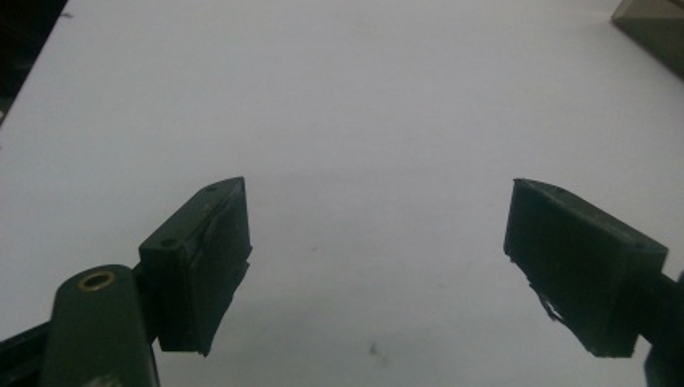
Checking: how far is the spot at pixel column 323, row 292 from my camera right now (cm)? Approx. 13.9cm.
Checking: how far is the spot at pixel column 178, row 362 from my camera right now (cm)? Approx. 11.8cm.
Checking: how far is the spot at pixel column 454, row 147 from my camera right now (cm)? Approx. 20.2cm.
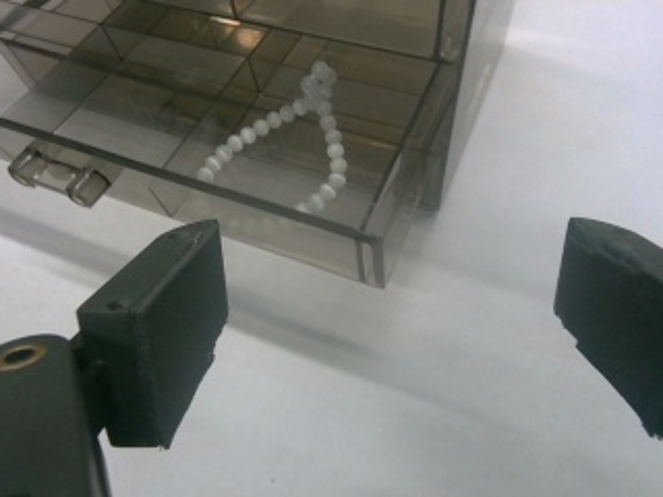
Checking: how far is the spot at pixel column 477, row 466 from my camera right now (cm)? Approx. 14.4cm.
Checking: how far is the spot at pixel column 469, row 253 from my camera right now (cm)? Approx. 18.8cm.
Checking: how far is the spot at pixel column 483, row 290 from my camera right now (cm)? Approx. 17.8cm.
